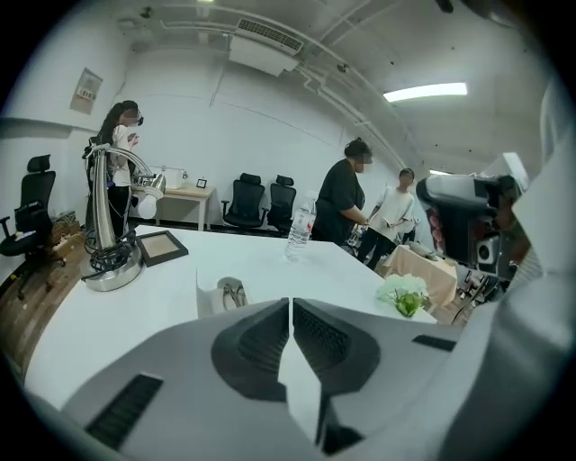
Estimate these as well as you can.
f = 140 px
depth of point column 340, row 155
(a) 3.86 metres
(b) 2.69 metres
(b)
Please tell me whether point column 214, row 123 or point column 340, row 123 is farther from the camera.
(a) point column 340, row 123
(b) point column 214, row 123
(a)
Guess how far point column 351, row 305 is from the lens.
(a) 0.50 metres
(b) 0.30 metres
(b)
